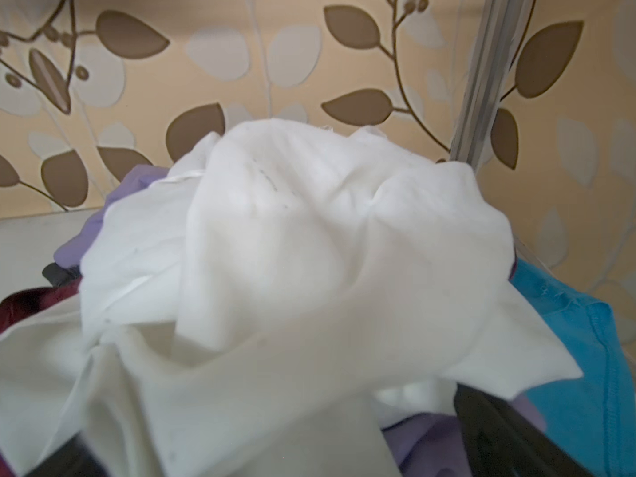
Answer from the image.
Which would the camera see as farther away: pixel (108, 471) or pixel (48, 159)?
Pixel (48, 159)

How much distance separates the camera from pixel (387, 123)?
Roughly 0.465 meters

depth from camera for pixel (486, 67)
Roughly 0.411 meters

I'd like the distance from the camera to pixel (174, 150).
Roughly 0.453 meters

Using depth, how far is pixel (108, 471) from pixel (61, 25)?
Roughly 0.482 meters

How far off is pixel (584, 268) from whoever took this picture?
Roughly 0.344 meters

